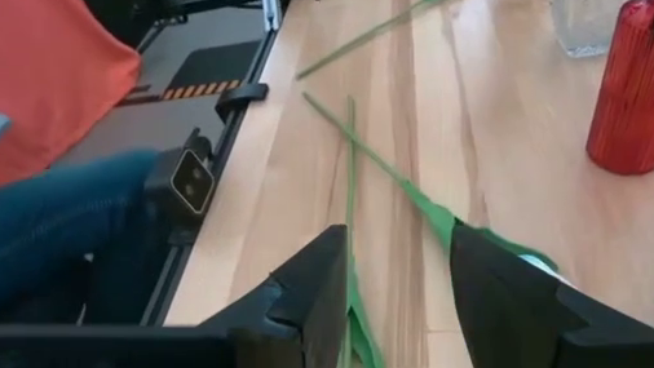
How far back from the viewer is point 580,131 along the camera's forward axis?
12.55 inches

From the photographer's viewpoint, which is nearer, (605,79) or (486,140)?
(605,79)

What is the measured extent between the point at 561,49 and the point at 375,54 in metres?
0.195

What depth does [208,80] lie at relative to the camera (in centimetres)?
218.8

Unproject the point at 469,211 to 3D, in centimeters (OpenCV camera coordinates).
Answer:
(10.5, 2.0, 29.9)

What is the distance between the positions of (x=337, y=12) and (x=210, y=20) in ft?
7.992

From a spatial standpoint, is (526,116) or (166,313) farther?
(526,116)

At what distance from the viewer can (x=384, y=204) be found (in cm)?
32.4

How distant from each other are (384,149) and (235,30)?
240.5 centimetres

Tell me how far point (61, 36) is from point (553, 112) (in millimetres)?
2344

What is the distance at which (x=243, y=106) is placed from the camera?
1.536 ft

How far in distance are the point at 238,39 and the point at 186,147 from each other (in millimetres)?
2262

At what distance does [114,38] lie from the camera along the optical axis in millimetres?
2343

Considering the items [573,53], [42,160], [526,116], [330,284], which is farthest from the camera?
[42,160]

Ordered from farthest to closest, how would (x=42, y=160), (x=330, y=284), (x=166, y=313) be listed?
(x=42, y=160)
(x=166, y=313)
(x=330, y=284)

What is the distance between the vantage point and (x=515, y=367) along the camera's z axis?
6.9cm

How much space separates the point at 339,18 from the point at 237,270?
378 millimetres

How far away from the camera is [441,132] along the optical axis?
360 millimetres

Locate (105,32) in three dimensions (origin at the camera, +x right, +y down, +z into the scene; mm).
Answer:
(-1160, -798, 2265)

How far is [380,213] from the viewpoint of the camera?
320mm

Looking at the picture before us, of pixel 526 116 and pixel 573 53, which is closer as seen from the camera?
pixel 526 116

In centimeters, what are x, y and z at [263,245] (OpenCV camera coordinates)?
(-4.8, 4.8, 33.1)

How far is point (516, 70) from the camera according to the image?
15.29 inches
